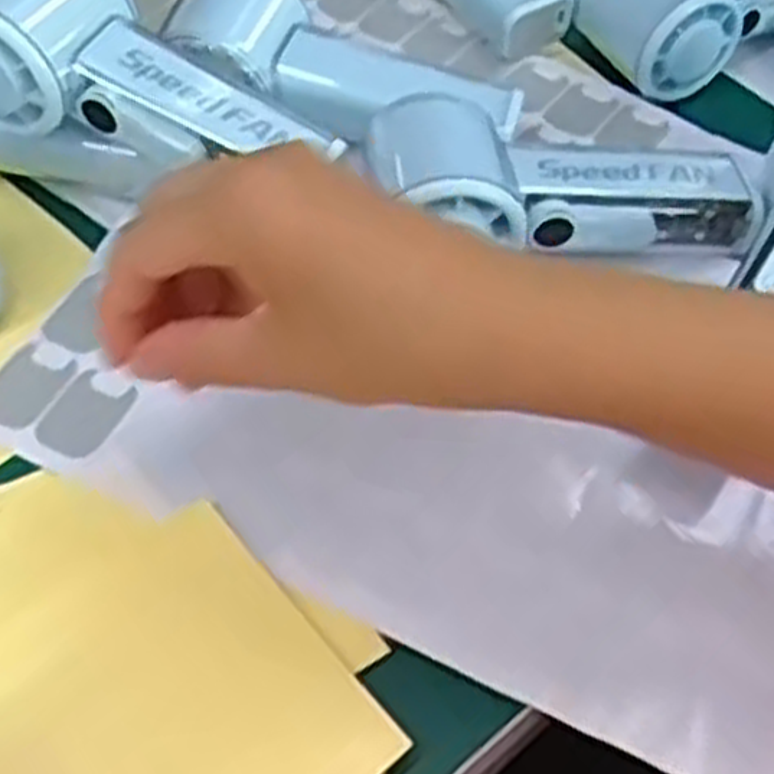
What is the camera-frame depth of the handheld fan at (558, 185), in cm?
44.8
